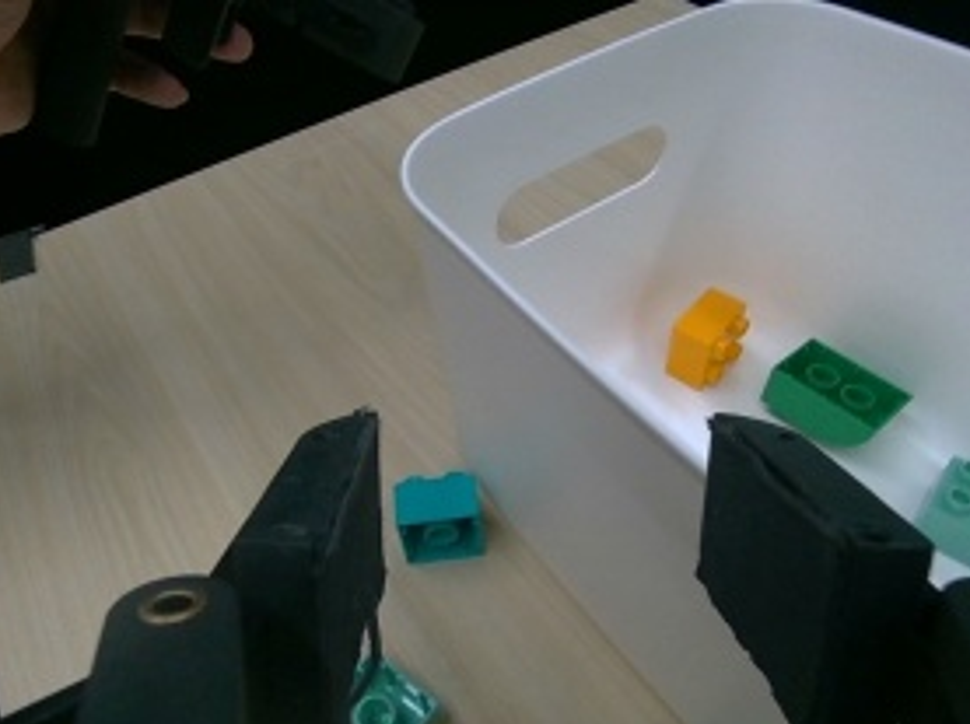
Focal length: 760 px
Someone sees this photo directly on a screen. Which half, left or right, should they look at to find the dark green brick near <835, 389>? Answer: right
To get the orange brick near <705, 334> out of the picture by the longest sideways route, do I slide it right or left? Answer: left
